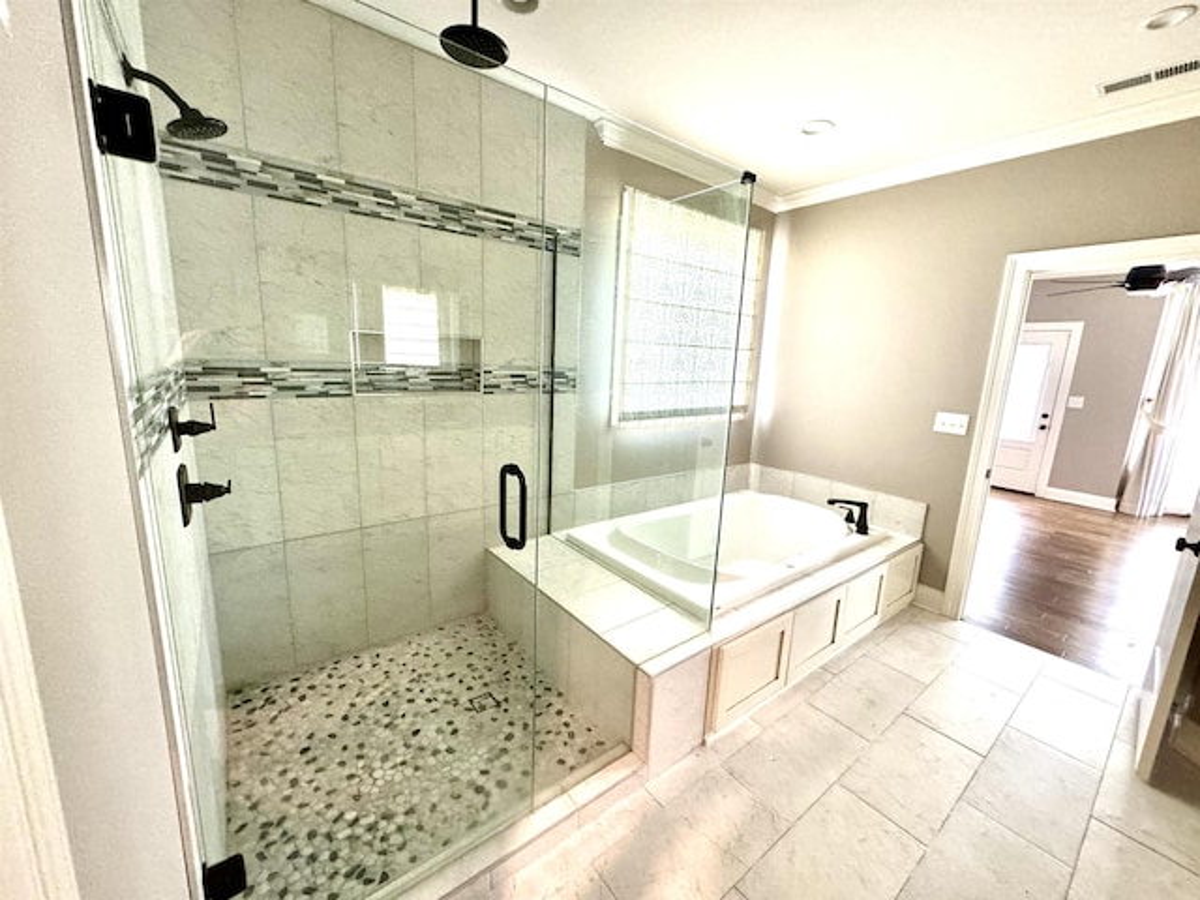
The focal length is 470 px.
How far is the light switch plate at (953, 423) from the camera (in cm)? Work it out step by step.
Endpoints: (933, 421), (968, 426)
Actual span ≈ 20.7 cm
Apparent span = sqrt((968 - 933)^2 + (426 - 421)^2) = 35 px
Depth = focal length * actual span / apparent span = 470 * 20.7 / 35 = 278.0 cm
